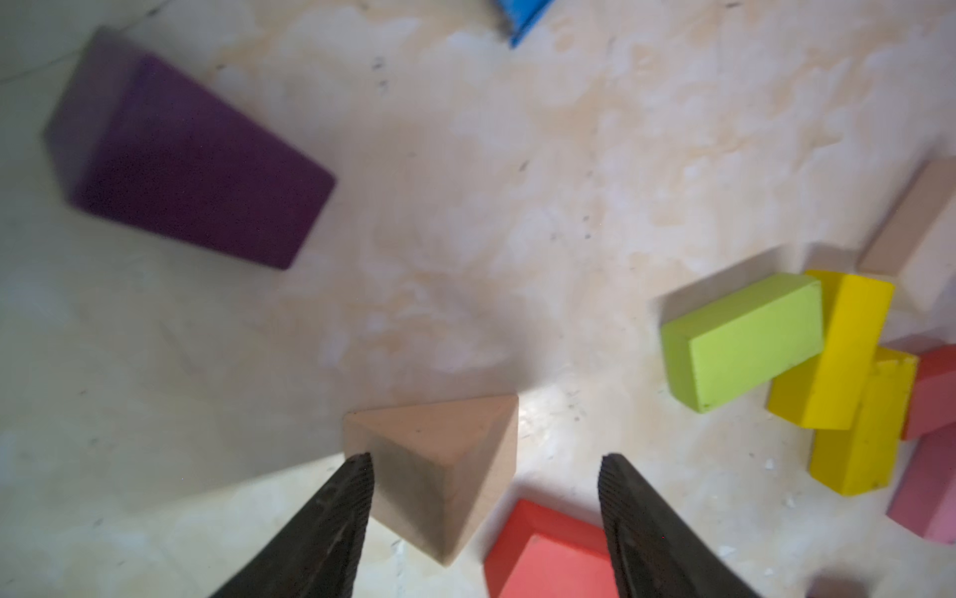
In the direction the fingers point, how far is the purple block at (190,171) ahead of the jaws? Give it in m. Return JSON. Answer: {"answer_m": 0.008}
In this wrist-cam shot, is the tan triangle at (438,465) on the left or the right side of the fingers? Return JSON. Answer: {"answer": "left"}
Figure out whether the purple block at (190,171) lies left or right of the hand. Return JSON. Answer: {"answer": "left"}
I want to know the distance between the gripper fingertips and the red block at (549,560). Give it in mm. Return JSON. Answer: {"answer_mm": 49}
